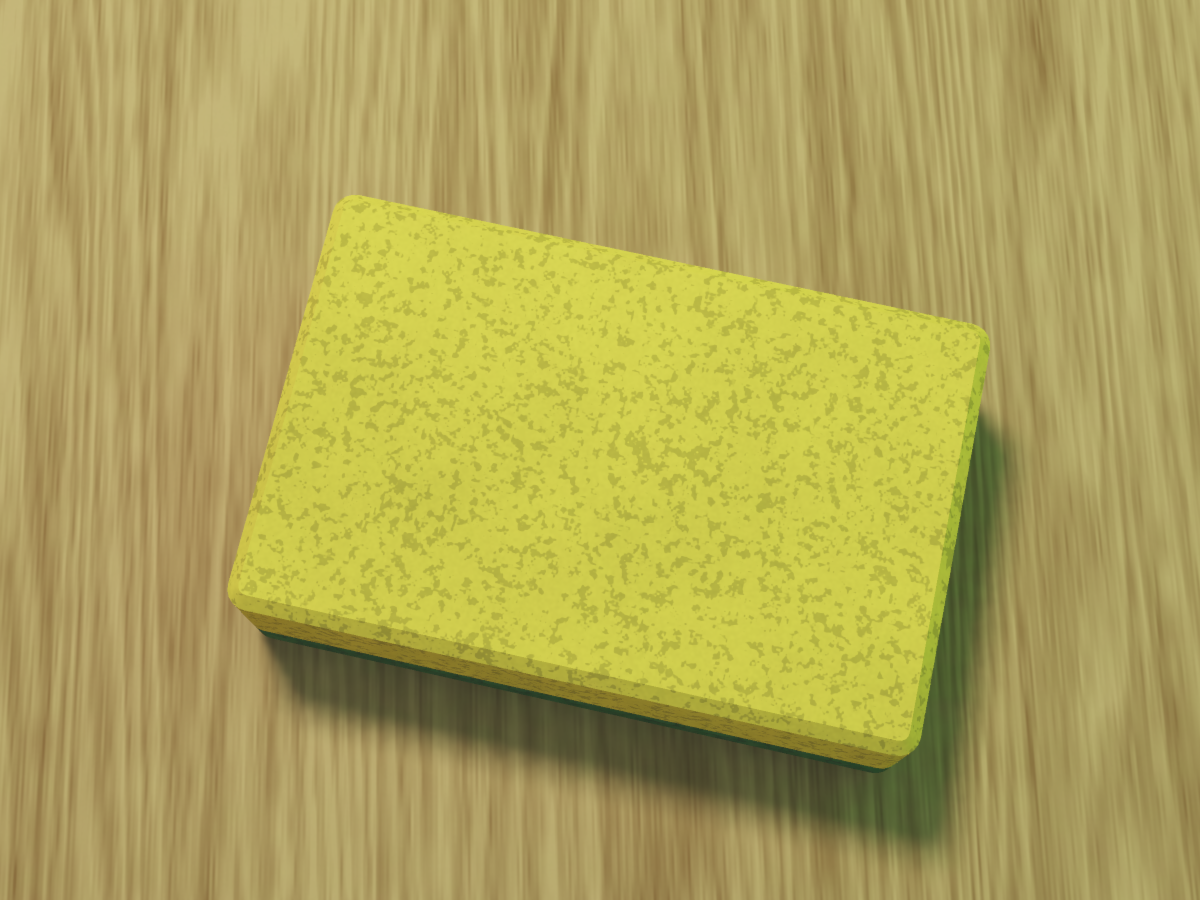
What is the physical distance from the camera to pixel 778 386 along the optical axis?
11.69 inches

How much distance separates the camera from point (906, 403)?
0.972 feet

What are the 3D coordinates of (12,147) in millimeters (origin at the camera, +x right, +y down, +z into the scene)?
(-104, -54, 338)

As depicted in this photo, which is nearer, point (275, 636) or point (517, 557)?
point (517, 557)

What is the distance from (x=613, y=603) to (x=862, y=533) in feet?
0.130

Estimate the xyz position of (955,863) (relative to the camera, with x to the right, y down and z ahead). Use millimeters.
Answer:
(57, 66, 305)

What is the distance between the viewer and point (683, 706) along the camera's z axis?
0.936 ft

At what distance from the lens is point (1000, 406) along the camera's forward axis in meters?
0.325

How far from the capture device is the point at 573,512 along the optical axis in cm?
29.1

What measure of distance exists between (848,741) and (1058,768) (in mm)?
46

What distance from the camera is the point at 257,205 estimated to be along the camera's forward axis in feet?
1.098

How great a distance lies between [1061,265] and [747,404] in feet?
0.237

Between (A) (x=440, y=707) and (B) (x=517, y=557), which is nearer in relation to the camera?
(B) (x=517, y=557)

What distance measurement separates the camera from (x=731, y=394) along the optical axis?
0.297 meters

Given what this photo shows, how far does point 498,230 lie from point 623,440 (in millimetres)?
40

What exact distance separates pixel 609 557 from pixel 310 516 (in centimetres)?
4.6

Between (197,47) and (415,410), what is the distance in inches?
3.65

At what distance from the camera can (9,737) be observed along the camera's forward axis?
12.20 inches

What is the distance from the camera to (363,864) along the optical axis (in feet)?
0.999

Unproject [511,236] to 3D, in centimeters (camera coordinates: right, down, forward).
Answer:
(-1.4, -3.4, 30.4)
